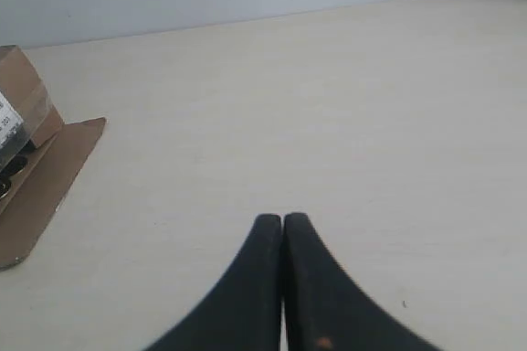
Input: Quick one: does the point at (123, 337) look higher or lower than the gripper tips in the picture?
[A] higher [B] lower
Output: [B]
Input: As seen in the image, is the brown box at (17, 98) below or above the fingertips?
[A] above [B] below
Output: [A]
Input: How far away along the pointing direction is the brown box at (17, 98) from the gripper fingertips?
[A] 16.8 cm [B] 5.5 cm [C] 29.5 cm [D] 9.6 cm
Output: [C]
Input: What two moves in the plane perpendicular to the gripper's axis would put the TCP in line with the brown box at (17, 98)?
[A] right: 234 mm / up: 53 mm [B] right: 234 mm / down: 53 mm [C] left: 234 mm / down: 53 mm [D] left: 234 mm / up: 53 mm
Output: [C]
